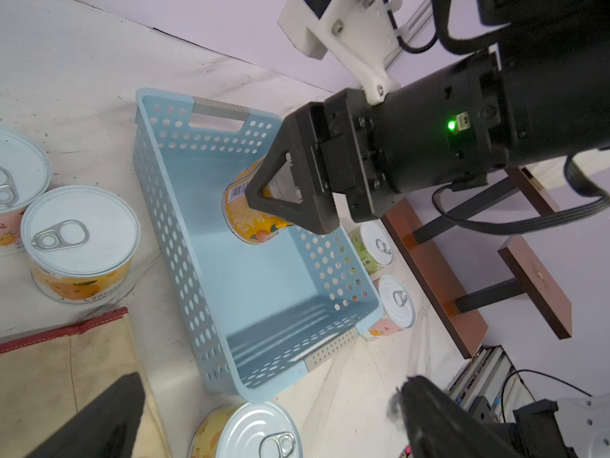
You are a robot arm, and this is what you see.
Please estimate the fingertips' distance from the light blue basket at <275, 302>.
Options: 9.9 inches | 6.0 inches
9.9 inches

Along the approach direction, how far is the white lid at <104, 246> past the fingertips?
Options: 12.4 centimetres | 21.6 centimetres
12.4 centimetres

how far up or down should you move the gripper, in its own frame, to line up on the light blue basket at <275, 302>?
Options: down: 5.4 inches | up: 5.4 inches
down: 5.4 inches

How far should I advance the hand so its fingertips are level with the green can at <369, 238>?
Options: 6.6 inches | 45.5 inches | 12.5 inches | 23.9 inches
12.5 inches

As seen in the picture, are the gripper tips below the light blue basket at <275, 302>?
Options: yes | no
yes

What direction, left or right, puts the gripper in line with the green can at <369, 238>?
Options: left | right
right

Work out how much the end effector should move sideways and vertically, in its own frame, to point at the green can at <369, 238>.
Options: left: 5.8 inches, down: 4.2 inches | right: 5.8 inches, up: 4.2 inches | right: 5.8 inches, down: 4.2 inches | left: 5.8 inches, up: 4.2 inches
right: 5.8 inches, down: 4.2 inches

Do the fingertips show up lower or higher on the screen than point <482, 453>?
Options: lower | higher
higher

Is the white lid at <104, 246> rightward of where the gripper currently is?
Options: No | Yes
No

